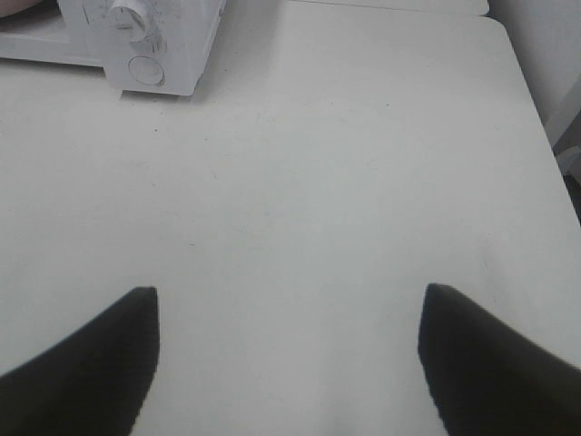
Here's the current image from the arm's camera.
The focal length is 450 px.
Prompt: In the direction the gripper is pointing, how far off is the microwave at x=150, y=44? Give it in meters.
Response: Approx. 0.380 meters.

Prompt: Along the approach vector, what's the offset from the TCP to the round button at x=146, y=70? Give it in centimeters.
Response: Close to 39.8 centimeters.

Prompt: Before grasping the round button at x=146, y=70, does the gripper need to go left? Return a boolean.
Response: true

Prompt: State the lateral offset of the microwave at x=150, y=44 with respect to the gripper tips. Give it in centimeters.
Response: Roughly 13.1 centimeters to the left for the microwave at x=150, y=44.

